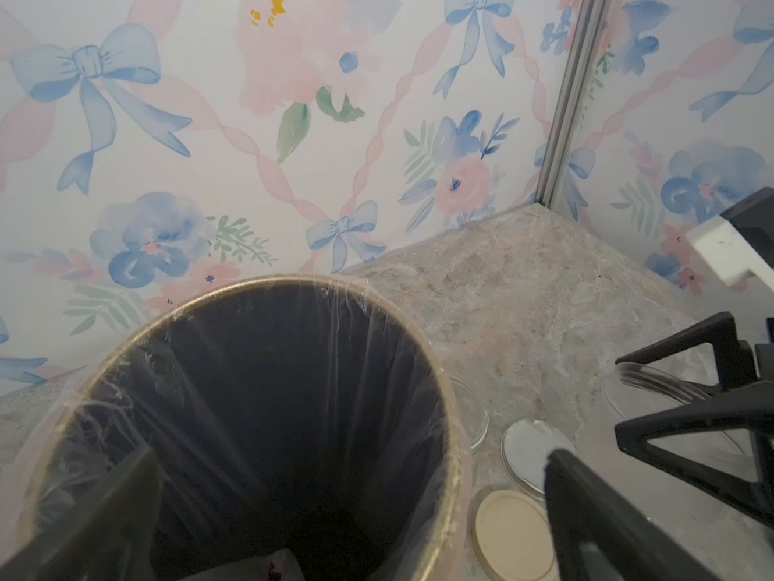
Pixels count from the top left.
(1) To centre the beige lid in the photo, should the beige lid be slid right or left, as seen from the camera?
Solution: left
(2) Were the beige lid dragged directly away from the gripper, would it drift right or left in this view?
Solution: right
